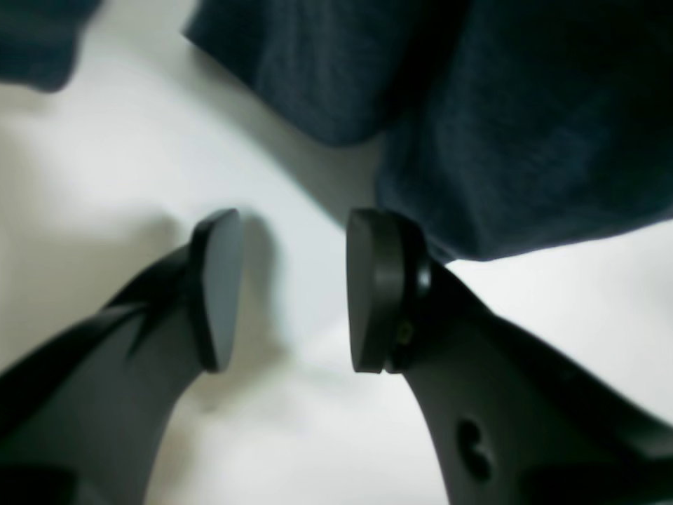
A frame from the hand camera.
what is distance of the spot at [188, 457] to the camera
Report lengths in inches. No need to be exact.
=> 6 inches, roughly.
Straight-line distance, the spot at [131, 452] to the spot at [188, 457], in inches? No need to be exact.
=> Somewhere around 4 inches.
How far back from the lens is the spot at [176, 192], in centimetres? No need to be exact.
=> That's 17 centimetres.
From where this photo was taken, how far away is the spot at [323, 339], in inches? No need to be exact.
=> Somewhere near 6 inches.
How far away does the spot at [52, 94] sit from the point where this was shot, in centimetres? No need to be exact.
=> Its depth is about 17 centimetres.
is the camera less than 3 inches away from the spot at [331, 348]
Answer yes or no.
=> No
